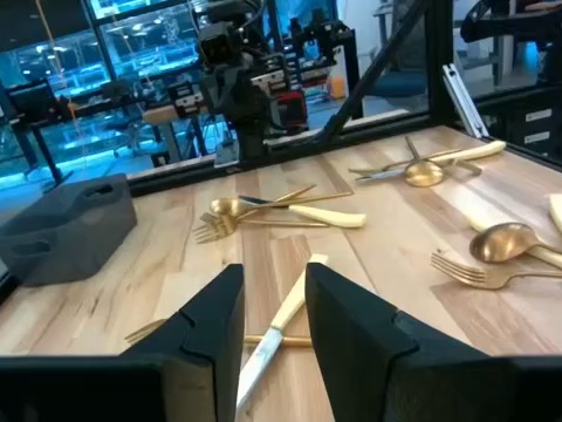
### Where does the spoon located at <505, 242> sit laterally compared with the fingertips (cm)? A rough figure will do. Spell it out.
Right twenty-three centimetres

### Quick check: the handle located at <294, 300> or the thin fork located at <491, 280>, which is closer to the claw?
The handle

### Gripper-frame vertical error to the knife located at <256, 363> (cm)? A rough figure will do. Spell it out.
Down fifteen centimetres

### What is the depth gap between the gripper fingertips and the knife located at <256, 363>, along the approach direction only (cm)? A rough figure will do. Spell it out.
Thirteen centimetres

